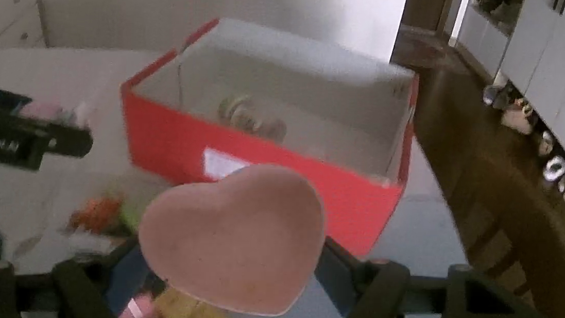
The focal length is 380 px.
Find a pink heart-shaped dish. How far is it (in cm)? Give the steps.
Location: (240, 242)
Edges: (151, 204), (318, 259)
Apparent size = sqrt((318 - 151)^2 + (259 - 204)^2) = 176 px
Actual size ≈ 6.2 cm
Distance from the camera = focal length * actual size / apparent size = 380 * 6.2 / 176 = 13.4 cm
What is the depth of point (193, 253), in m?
0.13
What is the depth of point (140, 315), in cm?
27.7
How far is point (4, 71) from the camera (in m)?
0.57
